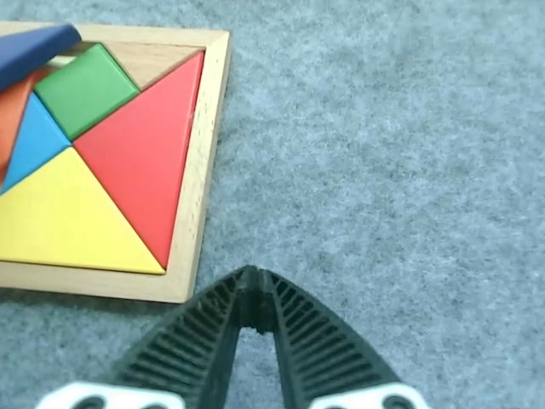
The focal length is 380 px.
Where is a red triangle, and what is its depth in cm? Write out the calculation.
Pixel: (134, 151)
Edges: (75, 140), (184, 160)
Size in the image = sqrt((184 - 75)**2 + (160 - 140)**2) = 111 px
Actual size ~ 4.6 cm
Depth = focal length * actual size / size in the image = 380 * 4.6 / 111 = 15.7 cm
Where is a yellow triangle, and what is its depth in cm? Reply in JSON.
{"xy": [60, 217], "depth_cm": 14.9}
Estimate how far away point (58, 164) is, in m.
0.15
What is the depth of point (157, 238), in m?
0.15
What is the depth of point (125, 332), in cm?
14.4
